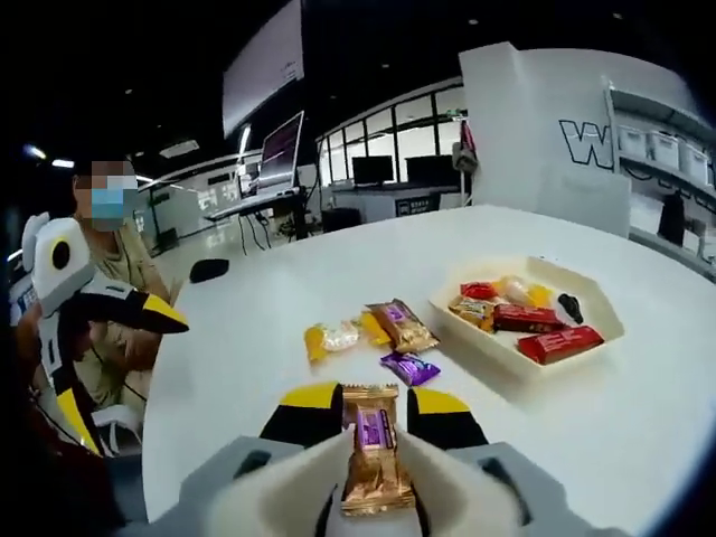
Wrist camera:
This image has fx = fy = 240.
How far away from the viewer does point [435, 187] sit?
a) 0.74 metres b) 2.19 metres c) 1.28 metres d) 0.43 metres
b
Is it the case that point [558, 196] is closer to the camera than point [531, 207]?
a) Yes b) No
a
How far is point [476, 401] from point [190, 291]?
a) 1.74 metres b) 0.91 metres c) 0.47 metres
c
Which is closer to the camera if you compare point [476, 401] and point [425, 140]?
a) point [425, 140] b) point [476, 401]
b
